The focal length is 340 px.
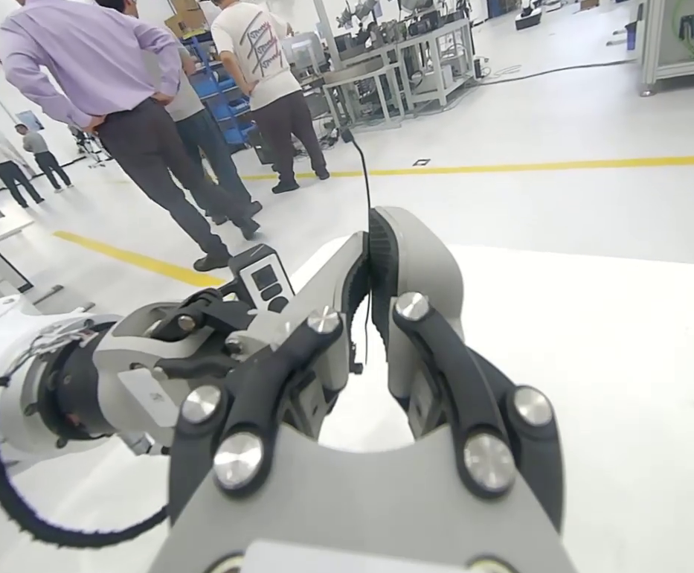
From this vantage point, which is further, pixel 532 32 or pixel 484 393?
pixel 532 32

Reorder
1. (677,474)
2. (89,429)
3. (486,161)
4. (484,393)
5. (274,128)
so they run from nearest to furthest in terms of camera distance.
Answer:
1. (484,393)
2. (89,429)
3. (677,474)
4. (486,161)
5. (274,128)

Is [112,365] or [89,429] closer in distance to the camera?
[112,365]

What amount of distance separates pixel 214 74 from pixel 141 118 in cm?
346.4

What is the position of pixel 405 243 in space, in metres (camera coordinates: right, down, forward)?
(0.019, -0.015, 0.104)

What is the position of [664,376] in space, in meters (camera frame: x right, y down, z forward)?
(0.278, 0.075, 0.289)

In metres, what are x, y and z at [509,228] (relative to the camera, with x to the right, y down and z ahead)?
(0.844, -0.305, 1.621)

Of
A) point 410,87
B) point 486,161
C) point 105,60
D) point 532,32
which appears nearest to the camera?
point 105,60

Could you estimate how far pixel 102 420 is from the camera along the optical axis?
192mm

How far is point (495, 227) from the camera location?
1.67m

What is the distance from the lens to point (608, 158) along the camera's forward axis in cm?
173.2

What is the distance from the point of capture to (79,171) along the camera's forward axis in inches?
230.50

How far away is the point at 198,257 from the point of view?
2629mm

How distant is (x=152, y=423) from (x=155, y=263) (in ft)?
9.83

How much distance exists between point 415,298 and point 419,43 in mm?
4036

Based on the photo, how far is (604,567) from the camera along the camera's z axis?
9.18 inches

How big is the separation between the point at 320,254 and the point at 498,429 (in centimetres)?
59.8

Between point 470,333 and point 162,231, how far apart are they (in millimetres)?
3561

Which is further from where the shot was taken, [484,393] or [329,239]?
[329,239]

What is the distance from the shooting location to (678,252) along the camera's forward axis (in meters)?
1.19

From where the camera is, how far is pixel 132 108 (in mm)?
1688

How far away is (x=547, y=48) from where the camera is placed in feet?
12.77

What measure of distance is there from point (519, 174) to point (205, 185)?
2054 millimetres
